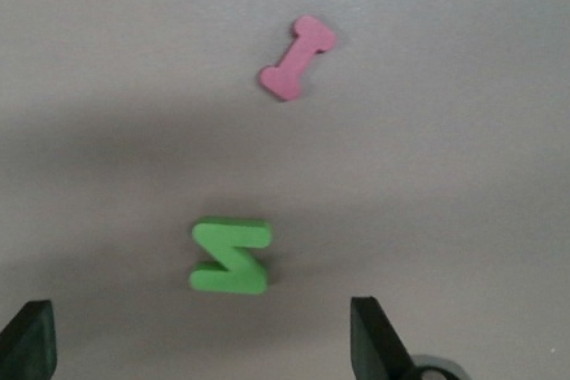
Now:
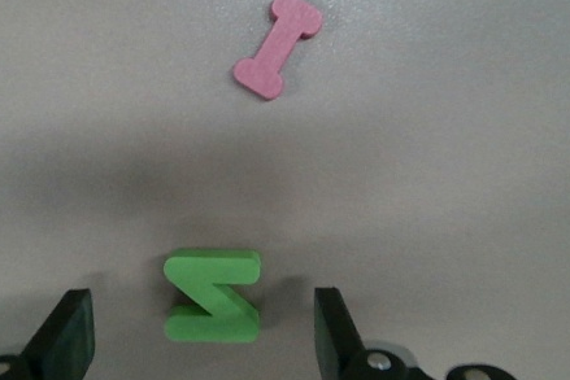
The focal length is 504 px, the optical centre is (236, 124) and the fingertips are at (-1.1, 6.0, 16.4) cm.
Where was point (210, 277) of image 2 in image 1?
[230, 241]
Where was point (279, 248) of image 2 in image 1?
[289, 217]
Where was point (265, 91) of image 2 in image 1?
[285, 94]
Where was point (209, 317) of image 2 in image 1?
[227, 272]
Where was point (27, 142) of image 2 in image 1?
[83, 121]
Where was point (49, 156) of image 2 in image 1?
[102, 135]
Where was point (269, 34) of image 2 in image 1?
[291, 48]
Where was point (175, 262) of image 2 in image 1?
[202, 228]
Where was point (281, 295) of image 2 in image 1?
[287, 255]
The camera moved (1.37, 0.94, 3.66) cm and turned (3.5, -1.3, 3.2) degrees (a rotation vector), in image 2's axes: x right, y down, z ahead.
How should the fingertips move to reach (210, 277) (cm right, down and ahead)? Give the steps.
In image 1: (230, 241)
Lens distortion: small
Without the rotation = (230, 241) rotated by (-3.5, 1.3, -3.2) degrees = (249, 274)
Parallax in x = 249 - 210 = 39 px
Pixels from centre = 249 - 236 = 13 px
Depth = (focal length * move right - pixels from centre * move ahead) / parallax = (504 * 1.37 - 13 * 3.66) / 39 = (690.48 - 47.58) / 39 = 642.9 / 39 = 16.5 cm
Right of the camera = (x - centre x) * depth / focal length = (210 - 236) * 16.5 / 504 = -0.9 cm
Down from the camera = (y - centre y) * depth / focal length = (277 - 124) * 16.5 / 504 = 5.0 cm
From the fingertips = (right, down, depth) - fingertips = (-0.9, 5.0, 16.5) - (-1.1, 6.0, 16.4) = (0.2, -1.0, 0.1) cm
Between the fingers? yes
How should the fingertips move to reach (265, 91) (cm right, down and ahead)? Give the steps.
In image 1: (285, 94)
Lens distortion: small
Without the rotation = (285, 94) rotated by (-3.5, 1.3, -3.2) degrees = (296, 122)
Parallax in x = 296 - 265 = 31 px
Pixels from centre = 296 - 236 = 60 px
Depth = (focal length * move right - pixels from centre * move ahead) / parallax = (504 * 1.37 - 60 * 3.66) / 31 = (690.48 - 219.6) / 31 = 470.88 / 31 = 15.2 cm
Right of the camera = (x - centre x) * depth / focal length = (265 - 236) * 15.2 / 504 = 0.9 cm
Down from the camera = (y - centre y) * depth / focal length = (91 - 124) * 15.2 / 504 = -1.0 cm
From the fingertips = (right, down, depth) - fingertips = (0.9, -1.0, 15.2) - (-1.1, 6.0, 16.4) = (2.0, -7.0, -1.2) cm
Between the fingers? no
